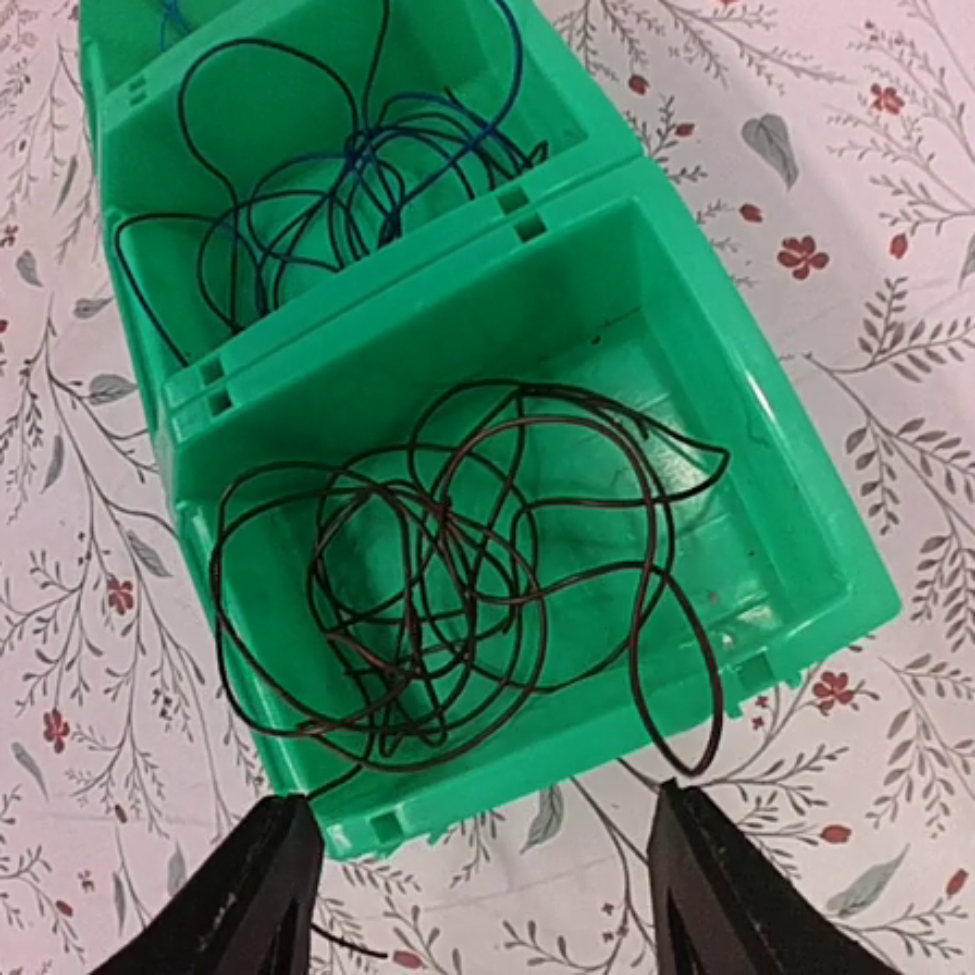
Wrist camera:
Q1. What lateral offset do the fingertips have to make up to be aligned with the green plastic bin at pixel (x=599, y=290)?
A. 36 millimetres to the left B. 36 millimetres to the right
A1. B

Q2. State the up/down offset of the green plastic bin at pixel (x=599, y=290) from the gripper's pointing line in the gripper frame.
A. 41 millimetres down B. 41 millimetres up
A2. B

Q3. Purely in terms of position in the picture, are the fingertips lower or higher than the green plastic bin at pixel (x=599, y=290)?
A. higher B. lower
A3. B

